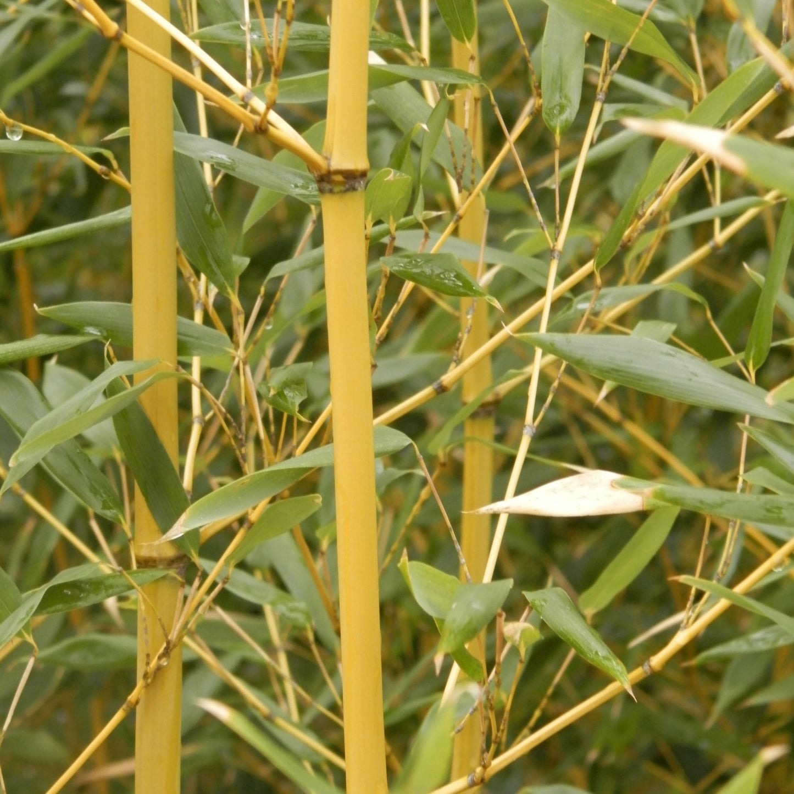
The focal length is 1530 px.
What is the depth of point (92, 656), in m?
1.065
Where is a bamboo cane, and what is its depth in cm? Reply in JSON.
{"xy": [473, 388], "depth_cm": 102.8}
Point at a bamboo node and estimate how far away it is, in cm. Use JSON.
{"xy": [342, 181], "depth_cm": 68.9}
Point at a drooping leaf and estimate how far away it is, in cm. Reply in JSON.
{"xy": [271, 482], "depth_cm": 75.2}
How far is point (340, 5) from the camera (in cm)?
67.8
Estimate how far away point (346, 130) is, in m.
0.688
